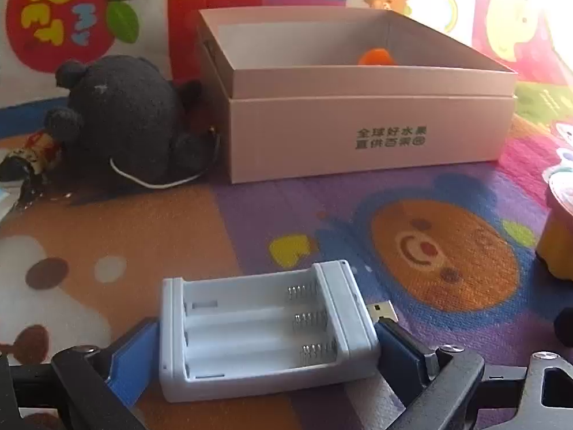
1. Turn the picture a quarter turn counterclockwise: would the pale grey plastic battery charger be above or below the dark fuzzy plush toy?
Above.
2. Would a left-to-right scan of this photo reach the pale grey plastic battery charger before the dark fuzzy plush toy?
No.
